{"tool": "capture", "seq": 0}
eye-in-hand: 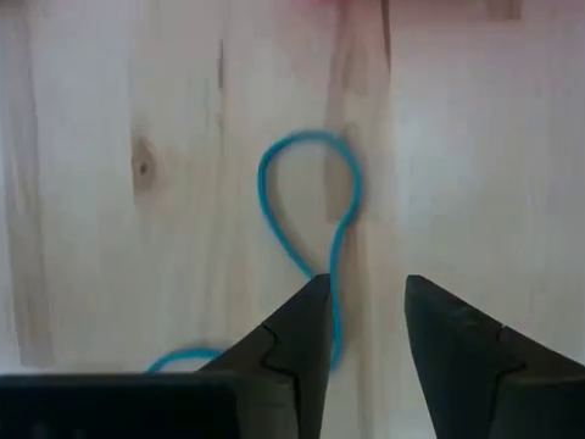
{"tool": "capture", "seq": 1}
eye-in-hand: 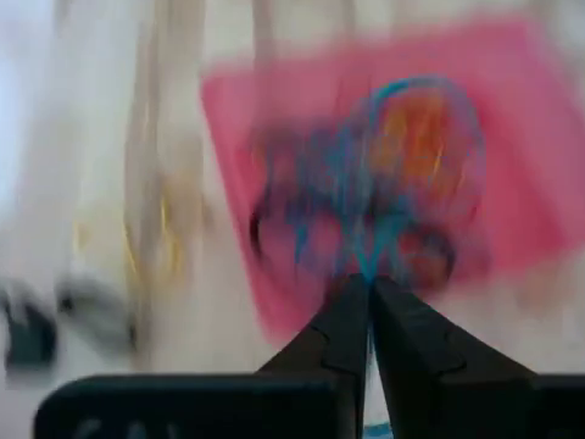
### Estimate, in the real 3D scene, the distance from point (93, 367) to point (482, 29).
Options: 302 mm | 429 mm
429 mm

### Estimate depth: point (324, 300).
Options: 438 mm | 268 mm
268 mm

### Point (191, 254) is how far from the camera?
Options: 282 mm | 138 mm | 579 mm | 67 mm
282 mm

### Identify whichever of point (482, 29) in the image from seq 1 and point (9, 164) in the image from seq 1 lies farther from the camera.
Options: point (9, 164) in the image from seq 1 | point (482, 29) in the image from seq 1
point (482, 29) in the image from seq 1

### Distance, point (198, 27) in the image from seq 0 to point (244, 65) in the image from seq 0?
20 mm.

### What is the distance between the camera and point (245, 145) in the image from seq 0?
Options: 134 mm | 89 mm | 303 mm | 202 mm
134 mm

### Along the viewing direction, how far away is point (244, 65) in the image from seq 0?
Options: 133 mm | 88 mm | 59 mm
133 mm

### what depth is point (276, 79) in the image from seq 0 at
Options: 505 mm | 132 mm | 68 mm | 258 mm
132 mm

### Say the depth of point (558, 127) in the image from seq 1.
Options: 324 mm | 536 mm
324 mm

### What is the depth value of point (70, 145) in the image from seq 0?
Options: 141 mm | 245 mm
141 mm

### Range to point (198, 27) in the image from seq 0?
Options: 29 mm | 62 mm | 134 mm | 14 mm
134 mm

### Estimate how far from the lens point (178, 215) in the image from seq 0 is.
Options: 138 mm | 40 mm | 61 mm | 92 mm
138 mm

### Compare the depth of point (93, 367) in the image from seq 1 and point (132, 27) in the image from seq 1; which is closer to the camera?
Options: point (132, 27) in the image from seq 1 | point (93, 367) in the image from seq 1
point (93, 367) in the image from seq 1

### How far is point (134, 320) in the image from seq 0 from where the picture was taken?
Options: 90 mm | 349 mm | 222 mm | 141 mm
141 mm

